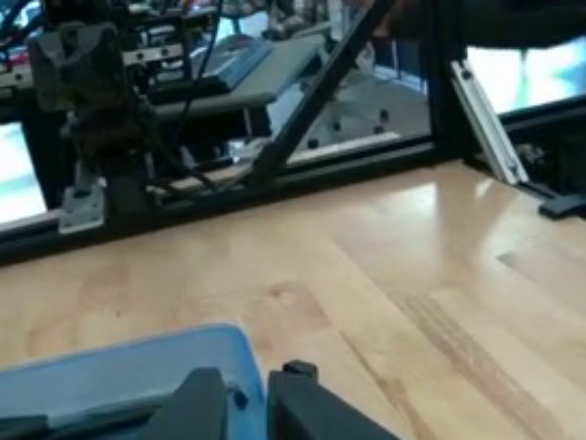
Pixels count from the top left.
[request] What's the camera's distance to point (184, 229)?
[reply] 74cm
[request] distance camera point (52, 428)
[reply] 41cm
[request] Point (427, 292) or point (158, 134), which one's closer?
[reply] point (427, 292)
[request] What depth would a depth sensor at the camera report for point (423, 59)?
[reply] 79cm
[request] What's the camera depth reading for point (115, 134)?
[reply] 72cm
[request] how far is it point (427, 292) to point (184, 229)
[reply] 30cm
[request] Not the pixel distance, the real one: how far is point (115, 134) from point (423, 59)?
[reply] 34cm
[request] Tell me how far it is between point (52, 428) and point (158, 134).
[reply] 41cm
